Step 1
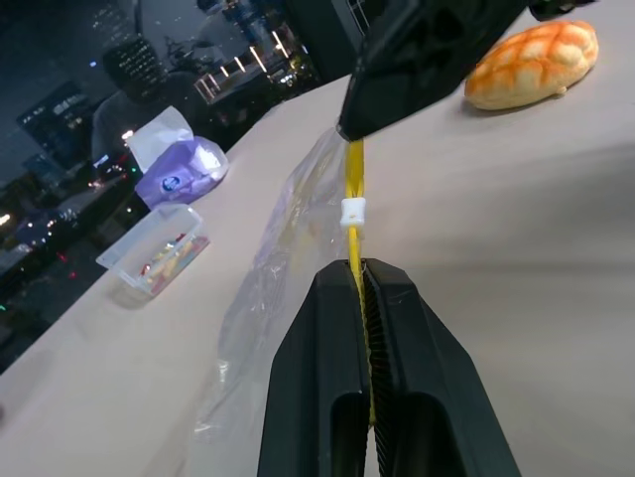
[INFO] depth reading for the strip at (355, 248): 97 mm
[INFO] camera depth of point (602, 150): 217 mm
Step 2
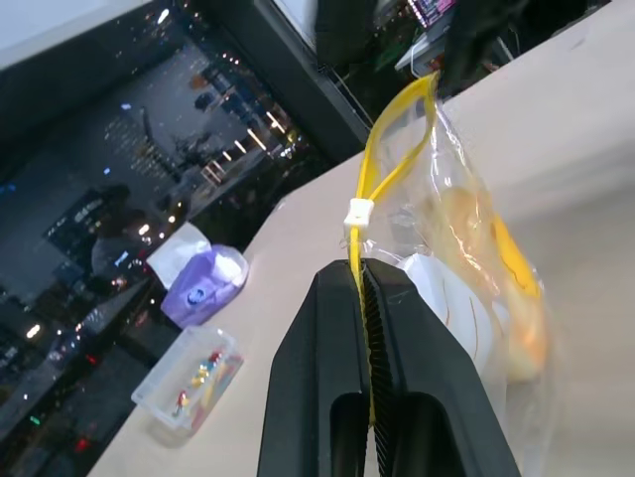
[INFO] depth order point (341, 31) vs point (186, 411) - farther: point (186, 411)
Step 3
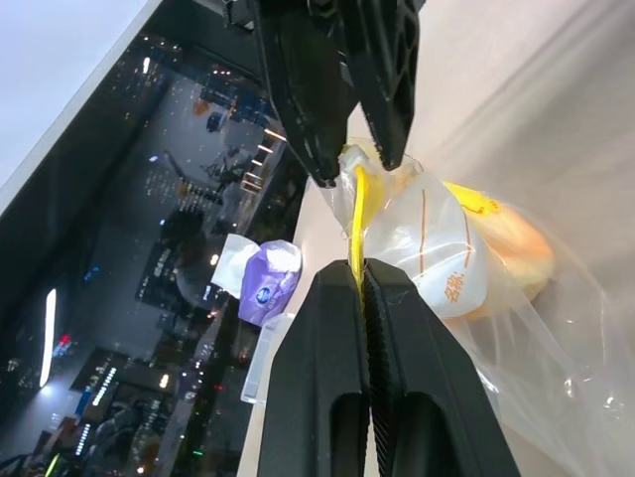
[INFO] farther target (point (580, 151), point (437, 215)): point (580, 151)
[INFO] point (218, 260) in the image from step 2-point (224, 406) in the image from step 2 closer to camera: point (224, 406) in the image from step 2
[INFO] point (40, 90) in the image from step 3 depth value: 786 mm
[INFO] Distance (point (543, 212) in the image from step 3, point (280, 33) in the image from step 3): 164 mm
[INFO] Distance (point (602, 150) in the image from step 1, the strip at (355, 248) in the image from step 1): 198 mm
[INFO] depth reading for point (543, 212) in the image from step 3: 201 mm
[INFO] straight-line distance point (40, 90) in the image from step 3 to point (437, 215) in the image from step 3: 944 mm
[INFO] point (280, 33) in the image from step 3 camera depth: 102 mm
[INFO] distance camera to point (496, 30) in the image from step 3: 315 mm
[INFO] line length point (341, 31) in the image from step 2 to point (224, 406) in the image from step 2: 343 mm
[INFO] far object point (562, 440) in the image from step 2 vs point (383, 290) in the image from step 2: point (562, 440) in the image from step 2
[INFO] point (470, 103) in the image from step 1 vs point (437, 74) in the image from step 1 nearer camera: point (437, 74) in the image from step 1
